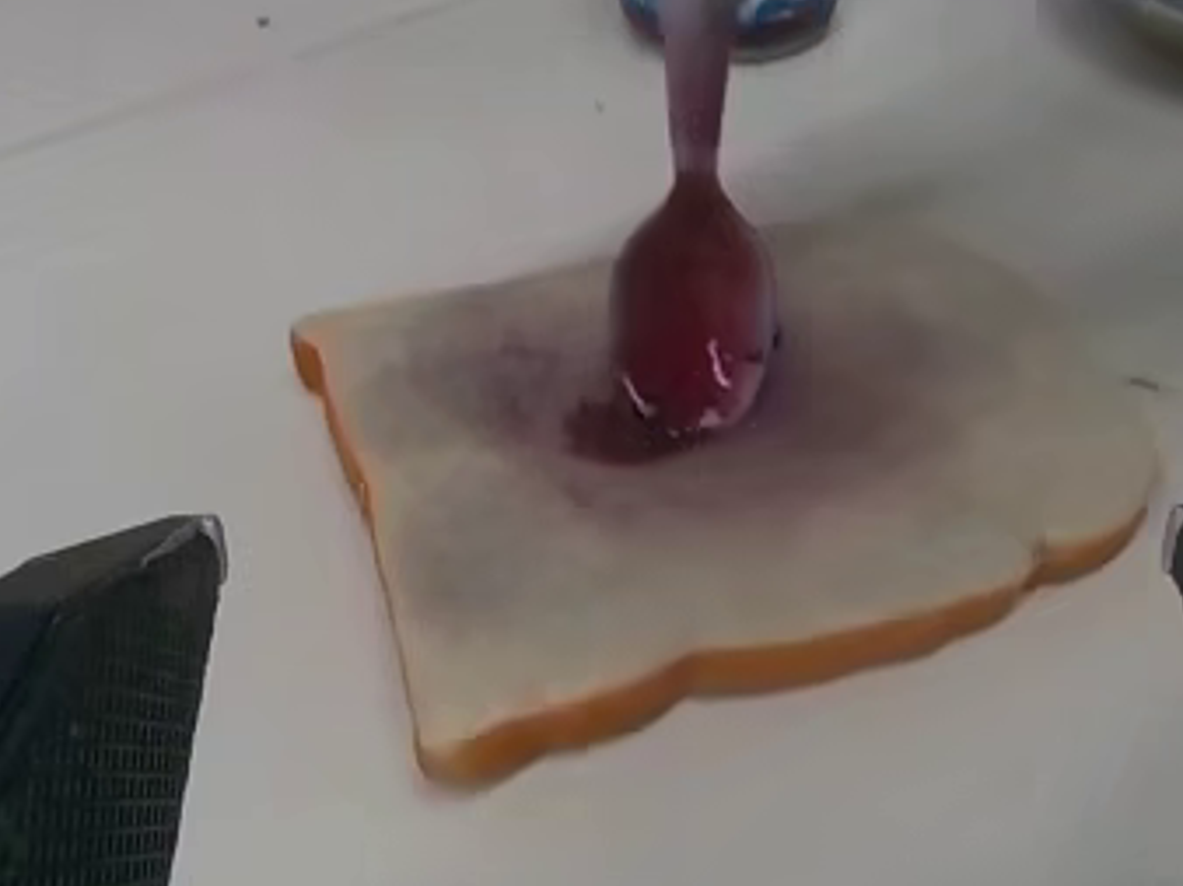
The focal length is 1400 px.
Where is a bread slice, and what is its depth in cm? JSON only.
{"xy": [729, 464], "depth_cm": 22.7}
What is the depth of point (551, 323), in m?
0.256
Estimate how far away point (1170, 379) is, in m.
0.255
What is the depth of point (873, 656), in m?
0.207
